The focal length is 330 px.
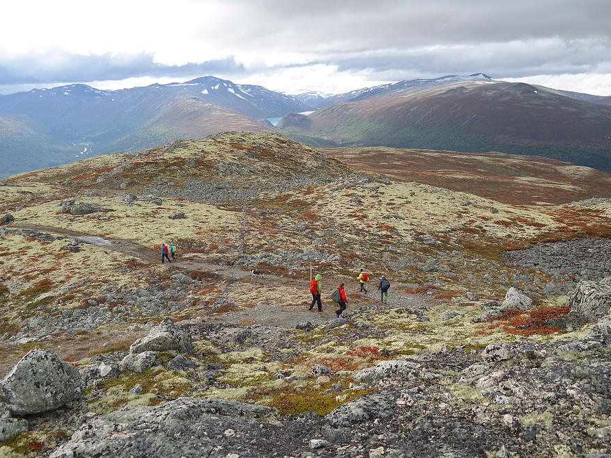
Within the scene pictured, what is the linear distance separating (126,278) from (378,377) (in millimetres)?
32723

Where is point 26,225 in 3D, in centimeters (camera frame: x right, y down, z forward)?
(-4656, -50, 5530)

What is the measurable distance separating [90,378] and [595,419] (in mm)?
19665

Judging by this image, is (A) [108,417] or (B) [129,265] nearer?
(A) [108,417]

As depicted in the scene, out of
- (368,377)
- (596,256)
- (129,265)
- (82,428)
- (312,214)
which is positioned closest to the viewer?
(82,428)

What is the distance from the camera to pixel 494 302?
94.4 feet

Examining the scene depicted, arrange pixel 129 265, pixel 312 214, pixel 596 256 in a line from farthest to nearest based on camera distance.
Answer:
pixel 312 214
pixel 596 256
pixel 129 265

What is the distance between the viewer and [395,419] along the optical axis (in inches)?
433

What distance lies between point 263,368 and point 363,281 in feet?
62.6

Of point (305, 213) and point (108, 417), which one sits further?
point (305, 213)

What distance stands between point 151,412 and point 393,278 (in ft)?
114

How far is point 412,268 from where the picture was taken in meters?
46.1

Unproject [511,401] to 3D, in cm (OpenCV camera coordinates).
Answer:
(652, 546, 1059)

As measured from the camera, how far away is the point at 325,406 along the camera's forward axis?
41.1 ft

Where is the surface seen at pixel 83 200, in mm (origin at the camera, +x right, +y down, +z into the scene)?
(-45312, -5806, 67744)

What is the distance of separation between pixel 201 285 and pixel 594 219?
3120 inches

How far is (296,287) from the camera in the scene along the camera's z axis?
38241 mm

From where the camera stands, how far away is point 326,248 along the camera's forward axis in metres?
50.5

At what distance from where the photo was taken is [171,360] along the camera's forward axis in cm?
1751

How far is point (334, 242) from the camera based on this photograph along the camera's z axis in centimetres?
5406

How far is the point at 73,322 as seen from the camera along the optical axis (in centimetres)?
3028

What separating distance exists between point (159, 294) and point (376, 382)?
27762mm

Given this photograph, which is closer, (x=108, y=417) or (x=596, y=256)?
(x=108, y=417)
